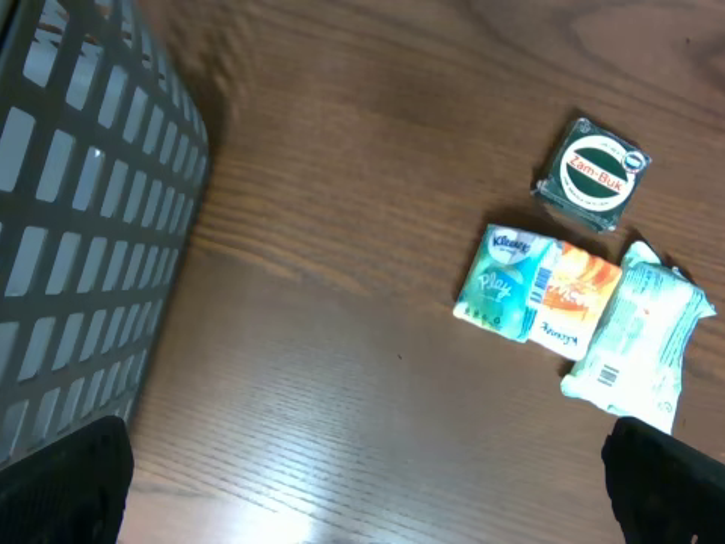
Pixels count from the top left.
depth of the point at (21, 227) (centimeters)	17.3
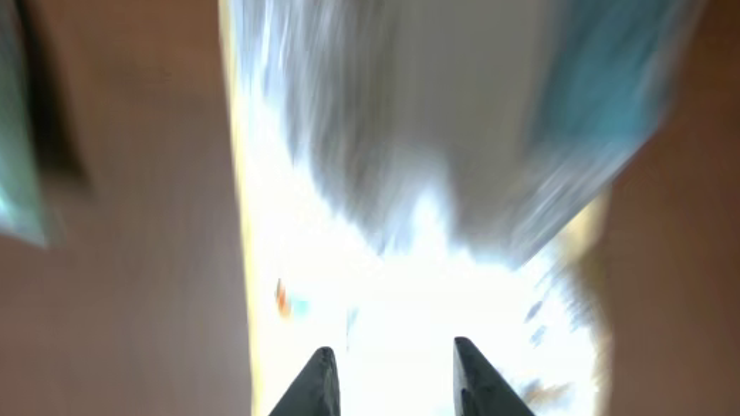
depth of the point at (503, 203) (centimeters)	15.8
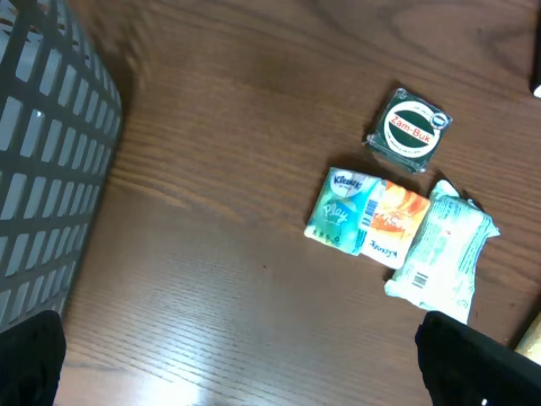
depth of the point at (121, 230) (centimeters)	37.1
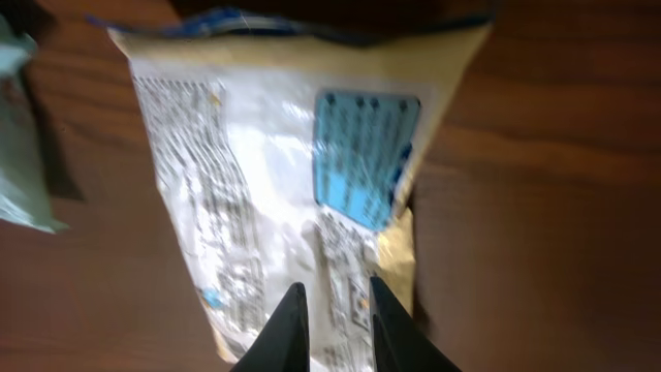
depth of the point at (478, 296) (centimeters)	19.8
